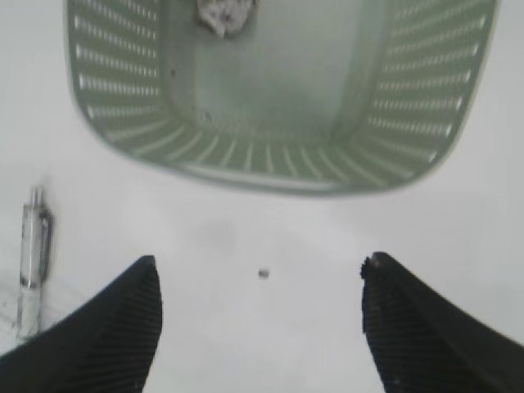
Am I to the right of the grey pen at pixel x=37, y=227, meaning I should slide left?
yes
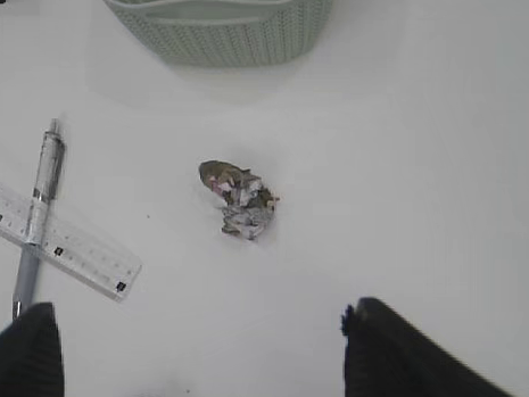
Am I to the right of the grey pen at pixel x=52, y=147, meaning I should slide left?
yes
